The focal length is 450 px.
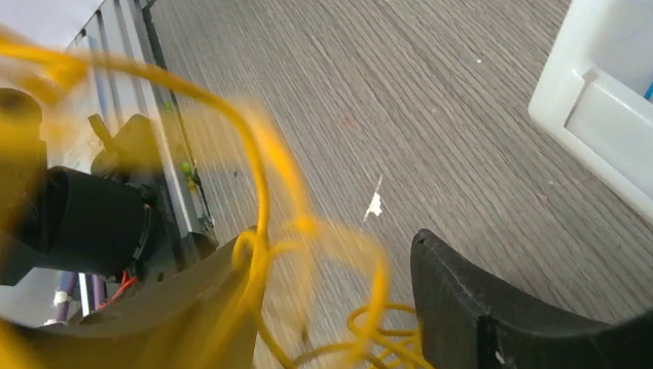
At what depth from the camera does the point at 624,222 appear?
151mm

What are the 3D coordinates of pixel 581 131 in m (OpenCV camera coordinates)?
(0.079, -0.017, 0.134)

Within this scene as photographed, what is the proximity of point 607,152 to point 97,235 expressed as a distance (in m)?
0.26

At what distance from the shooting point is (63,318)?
35.0 cm

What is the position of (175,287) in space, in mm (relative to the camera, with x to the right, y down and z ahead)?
(-32, 22, 94)

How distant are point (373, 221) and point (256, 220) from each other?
0.08 meters

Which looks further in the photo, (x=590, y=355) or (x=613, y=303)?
(x=613, y=303)

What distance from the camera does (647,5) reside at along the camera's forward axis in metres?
0.12

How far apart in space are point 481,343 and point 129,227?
10.22 inches

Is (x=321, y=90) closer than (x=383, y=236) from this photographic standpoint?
No

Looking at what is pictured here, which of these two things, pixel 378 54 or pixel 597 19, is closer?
pixel 597 19

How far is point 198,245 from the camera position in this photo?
0.935 feet

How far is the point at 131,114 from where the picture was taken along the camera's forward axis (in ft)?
1.25

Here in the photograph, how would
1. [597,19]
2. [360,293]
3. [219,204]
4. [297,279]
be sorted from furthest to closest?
[219,204], [297,279], [360,293], [597,19]

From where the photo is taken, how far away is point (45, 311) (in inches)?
14.58

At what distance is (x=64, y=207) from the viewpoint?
0.26 meters

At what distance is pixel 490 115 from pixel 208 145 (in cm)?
19.4

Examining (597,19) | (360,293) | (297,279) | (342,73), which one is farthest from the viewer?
(342,73)

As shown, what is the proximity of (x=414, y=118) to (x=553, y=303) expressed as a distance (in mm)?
103

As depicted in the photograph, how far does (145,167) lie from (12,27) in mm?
291

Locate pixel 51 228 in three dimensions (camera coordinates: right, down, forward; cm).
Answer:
(-15.3, 2.5, 25.3)

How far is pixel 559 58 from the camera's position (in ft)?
0.43

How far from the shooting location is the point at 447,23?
0.22m
